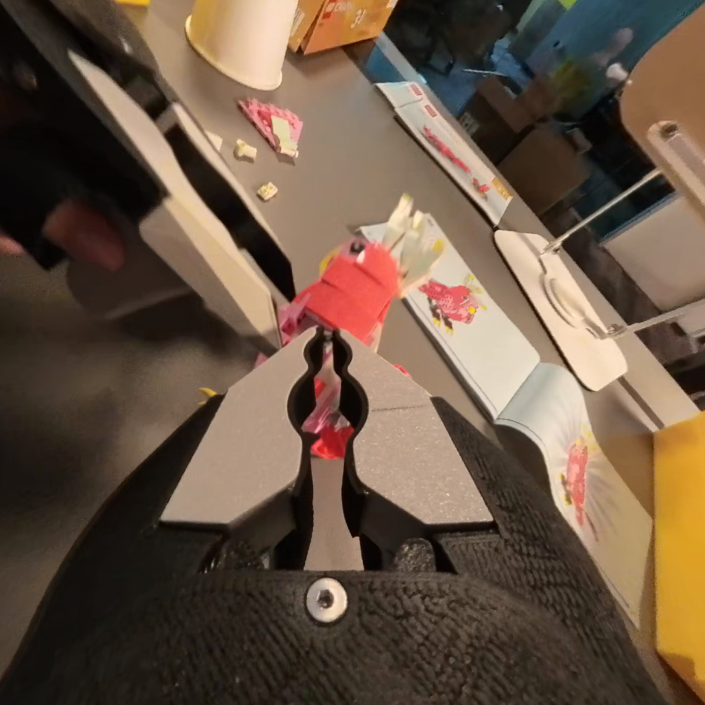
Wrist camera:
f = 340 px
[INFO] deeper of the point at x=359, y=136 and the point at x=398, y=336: The point at x=359, y=136
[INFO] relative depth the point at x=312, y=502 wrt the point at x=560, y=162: -2.201 m
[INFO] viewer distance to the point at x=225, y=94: 0.287 m
